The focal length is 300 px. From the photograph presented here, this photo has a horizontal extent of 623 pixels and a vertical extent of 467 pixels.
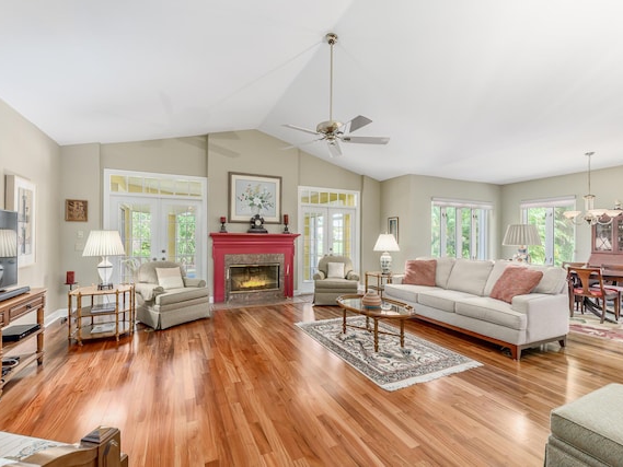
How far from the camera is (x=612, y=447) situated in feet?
4.16

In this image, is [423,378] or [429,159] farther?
[429,159]

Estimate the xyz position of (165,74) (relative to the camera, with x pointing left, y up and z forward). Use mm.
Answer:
(1589, 1728, 3267)

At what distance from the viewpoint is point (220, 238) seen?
218 inches

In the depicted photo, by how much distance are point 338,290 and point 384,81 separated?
10.8ft

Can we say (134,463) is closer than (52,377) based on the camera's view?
Yes

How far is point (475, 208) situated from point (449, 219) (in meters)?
0.86

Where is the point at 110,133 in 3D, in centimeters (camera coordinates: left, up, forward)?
(306, 151, 453)

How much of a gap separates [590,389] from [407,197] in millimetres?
4521

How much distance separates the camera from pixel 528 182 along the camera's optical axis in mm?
7207

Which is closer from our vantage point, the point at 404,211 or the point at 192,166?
the point at 192,166

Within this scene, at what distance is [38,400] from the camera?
2194 millimetres

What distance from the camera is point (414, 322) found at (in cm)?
448

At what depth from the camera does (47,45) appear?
2353mm

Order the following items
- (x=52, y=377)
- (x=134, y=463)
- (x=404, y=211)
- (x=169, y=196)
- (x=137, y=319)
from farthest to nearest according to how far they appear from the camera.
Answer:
(x=404, y=211)
(x=169, y=196)
(x=137, y=319)
(x=52, y=377)
(x=134, y=463)

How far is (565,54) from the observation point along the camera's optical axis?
2.97 meters

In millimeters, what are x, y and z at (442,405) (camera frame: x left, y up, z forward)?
(-962, -1264, 2275)

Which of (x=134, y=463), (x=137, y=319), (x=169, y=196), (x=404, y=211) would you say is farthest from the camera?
(x=404, y=211)

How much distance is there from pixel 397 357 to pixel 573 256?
5.72m

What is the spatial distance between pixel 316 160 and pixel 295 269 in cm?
243

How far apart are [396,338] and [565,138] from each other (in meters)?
3.92

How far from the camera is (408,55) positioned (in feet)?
10.7

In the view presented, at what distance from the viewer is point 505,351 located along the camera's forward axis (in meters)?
3.33
